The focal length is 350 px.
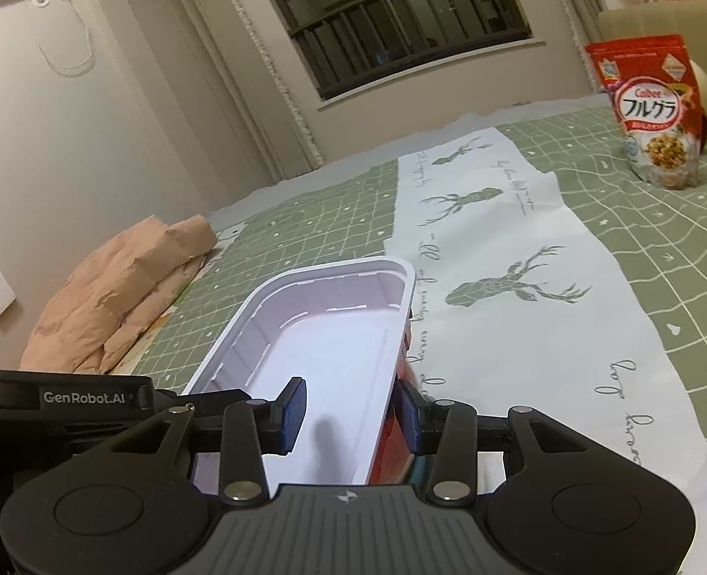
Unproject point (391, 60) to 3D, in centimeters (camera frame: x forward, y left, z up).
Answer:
(186.9, -24.3, 141.4)

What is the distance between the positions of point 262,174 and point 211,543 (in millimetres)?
2442

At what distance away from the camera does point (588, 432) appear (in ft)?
0.664

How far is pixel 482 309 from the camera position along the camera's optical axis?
358mm

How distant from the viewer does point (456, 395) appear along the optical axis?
29.0 cm

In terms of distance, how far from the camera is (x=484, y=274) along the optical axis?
40.4 centimetres

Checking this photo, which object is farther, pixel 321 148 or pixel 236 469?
pixel 321 148

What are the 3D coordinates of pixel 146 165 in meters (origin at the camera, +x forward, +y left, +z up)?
(1.427, 0.992, 0.602)

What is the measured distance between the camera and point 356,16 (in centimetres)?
173.8

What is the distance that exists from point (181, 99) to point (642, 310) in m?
2.205

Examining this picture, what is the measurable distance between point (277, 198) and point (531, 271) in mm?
1017

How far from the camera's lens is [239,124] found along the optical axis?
2.103m

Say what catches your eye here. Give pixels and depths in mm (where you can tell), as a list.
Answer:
- white deer-print runner (510, 248): 422 mm
- cereal bag (652, 106)

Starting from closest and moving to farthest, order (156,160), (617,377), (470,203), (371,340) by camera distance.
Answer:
(371,340)
(617,377)
(470,203)
(156,160)

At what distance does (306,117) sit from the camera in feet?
6.885

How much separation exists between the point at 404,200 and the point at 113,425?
0.668 metres

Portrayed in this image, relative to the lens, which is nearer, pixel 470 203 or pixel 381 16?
pixel 470 203

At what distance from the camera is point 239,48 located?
71.69 inches
